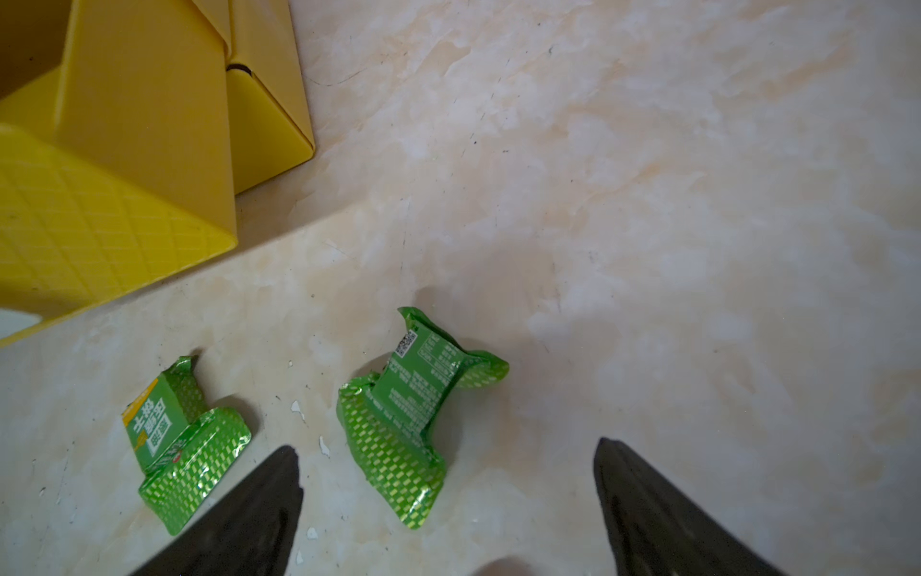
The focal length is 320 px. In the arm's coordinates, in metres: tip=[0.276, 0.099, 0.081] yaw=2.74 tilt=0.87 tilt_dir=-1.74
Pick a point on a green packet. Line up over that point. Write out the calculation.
Green packet: at (388, 404)
Spot straight below the gripper: (488, 441)
Gap right in the picture ≈ -0.047 m
Gap up in the picture ≈ 0.015 m
Picture right, in the arm's axes = (cos(yaw), sin(yaw)) = (cos(2.74), sin(2.74)) = (-0.920, 0.391)
Picture up, in the arm's axes = (-sin(yaw), cos(yaw)) = (-0.391, -0.920)
Move = gap right · picture right + gap up · picture up = -0.047 · (-0.920, 0.391) + 0.015 · (-0.391, -0.920) = (0.037, -0.032) m
New position = tip + move = (0.276, 0.099) + (0.037, -0.032) = (0.313, 0.067) m
Length of the move = √(0.037² + (-0.032)²) = 0.049 m
Already lined up (within 0.02 m)? 0.049 ≥ 0.02, so no
